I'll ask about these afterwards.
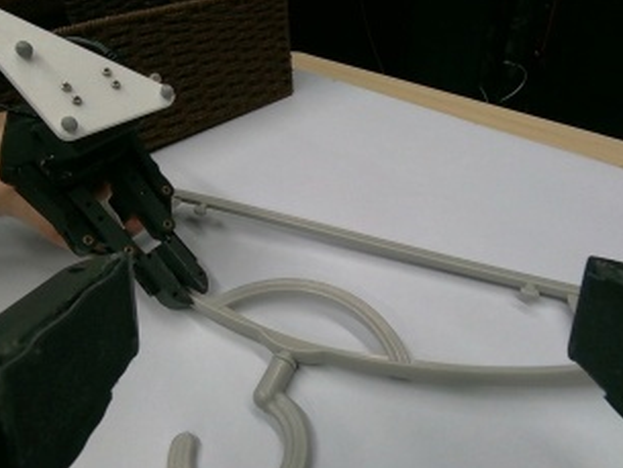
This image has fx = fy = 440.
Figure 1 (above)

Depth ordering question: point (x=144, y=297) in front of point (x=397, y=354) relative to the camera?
No

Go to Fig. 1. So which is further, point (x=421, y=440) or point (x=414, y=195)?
Point (x=414, y=195)

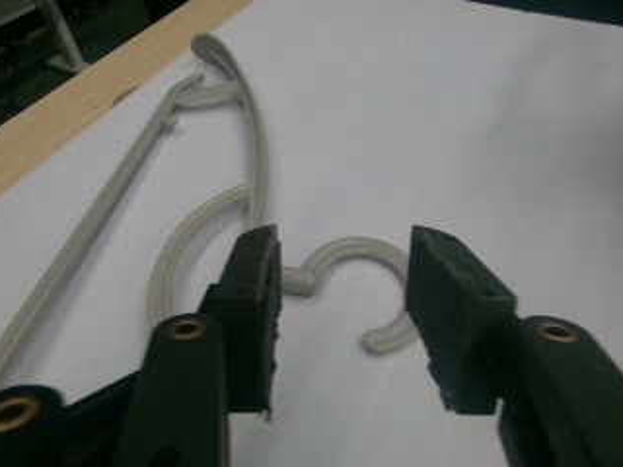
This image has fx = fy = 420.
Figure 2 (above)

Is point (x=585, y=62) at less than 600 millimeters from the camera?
Yes

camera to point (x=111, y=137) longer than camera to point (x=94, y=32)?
No

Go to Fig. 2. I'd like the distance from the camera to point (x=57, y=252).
230 millimeters

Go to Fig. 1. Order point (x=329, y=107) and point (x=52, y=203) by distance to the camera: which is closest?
Point (x=52, y=203)

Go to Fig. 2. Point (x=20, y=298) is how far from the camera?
212 millimeters

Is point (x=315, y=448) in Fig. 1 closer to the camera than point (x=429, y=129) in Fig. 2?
Yes

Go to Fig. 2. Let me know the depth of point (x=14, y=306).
208 millimeters

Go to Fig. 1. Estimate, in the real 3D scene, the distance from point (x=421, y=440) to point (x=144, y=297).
187 millimeters

